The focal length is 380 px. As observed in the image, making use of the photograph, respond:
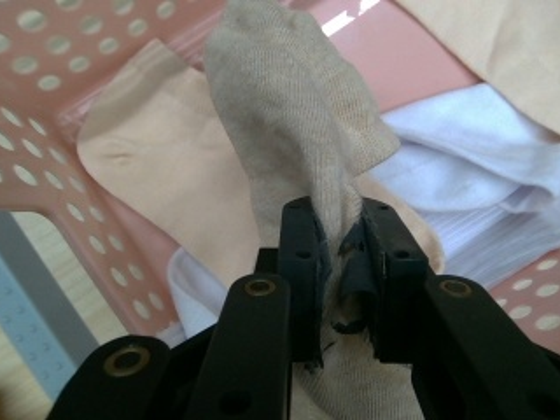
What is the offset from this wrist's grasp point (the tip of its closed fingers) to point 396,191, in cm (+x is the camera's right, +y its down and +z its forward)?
(3.8, -1.6, 6.1)

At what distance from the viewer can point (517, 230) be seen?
0.578 ft

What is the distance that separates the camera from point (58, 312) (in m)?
0.110

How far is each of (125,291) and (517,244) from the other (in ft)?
0.574

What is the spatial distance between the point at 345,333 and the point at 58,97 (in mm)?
170

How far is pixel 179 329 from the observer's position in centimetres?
15.2

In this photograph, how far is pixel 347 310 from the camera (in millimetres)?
88

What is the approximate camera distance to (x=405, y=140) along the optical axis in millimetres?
177

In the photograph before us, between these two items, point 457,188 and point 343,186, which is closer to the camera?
point 343,186

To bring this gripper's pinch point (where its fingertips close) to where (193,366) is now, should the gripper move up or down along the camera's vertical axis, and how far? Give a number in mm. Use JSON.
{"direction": "down", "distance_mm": 20}

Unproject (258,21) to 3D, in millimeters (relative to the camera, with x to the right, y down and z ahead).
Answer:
(-6, -56, 114)

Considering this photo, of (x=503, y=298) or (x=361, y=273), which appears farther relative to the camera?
(x=503, y=298)

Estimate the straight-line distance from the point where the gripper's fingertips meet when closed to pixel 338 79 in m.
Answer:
0.050

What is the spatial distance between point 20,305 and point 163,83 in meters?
0.118

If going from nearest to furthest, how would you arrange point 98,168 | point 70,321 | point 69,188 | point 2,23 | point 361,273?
point 361,273
point 70,321
point 2,23
point 69,188
point 98,168

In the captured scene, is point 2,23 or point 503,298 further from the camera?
point 503,298

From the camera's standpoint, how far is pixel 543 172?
149 millimetres

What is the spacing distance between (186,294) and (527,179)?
5.71 inches

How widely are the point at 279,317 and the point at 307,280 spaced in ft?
0.049

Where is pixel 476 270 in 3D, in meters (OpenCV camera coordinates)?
(0.096, 0.029, 0.179)

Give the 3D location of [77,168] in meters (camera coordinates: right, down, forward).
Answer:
(-0.092, -0.019, 0.178)

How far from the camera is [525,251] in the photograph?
0.567ft

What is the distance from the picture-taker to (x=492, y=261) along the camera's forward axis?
17.8cm

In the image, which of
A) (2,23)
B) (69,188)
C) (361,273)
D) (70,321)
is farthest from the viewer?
(69,188)

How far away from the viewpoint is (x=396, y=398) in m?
0.085

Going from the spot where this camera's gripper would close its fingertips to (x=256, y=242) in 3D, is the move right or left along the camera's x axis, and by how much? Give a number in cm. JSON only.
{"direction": "left", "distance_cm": 2.7}

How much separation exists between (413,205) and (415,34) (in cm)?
9.4
